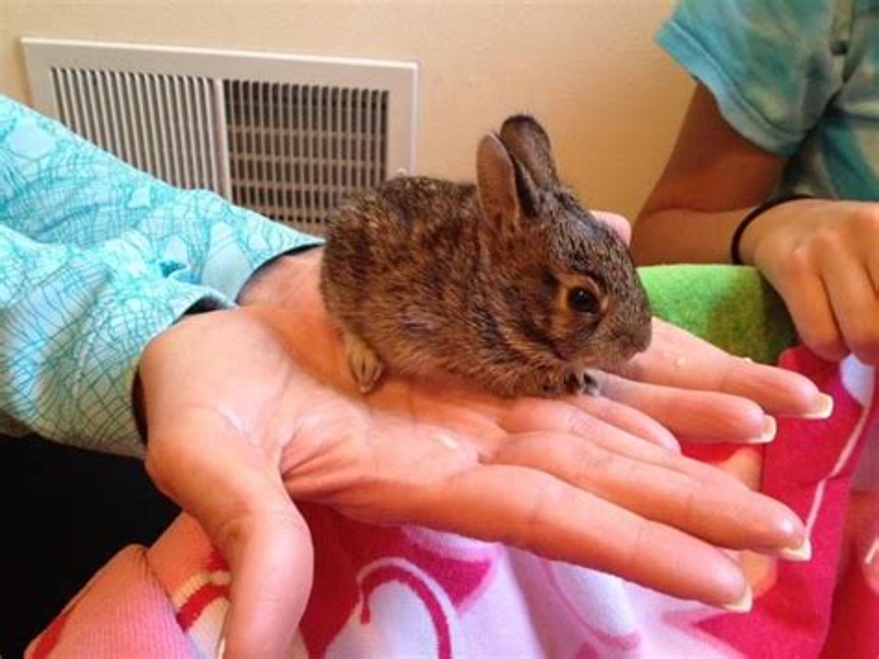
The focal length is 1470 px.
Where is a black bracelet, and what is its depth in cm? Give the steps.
Pixel: (751, 218)
Endpoints: (729, 249), (811, 195)
Span in pixels = sqrt((811 - 729)**2 + (249 - 195)**2) = 98 px
True span ~ 5.5 cm
Depth = focal length * true span / span in pixels = 1470 * 5.5 / 98 = 82.5 cm
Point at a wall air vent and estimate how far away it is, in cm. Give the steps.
Pixel: (238, 117)
Endpoints: (30, 84), (412, 147)
Span in pixels = sqrt((412 - 30)**2 + (147 - 84)**2) = 387 px
True span ~ 29.1 cm
Depth = focal length * true span / span in pixels = 1470 * 29.1 / 387 = 110.5 cm
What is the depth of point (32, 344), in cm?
72.1
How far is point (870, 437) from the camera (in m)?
0.703
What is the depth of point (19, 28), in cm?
108.0
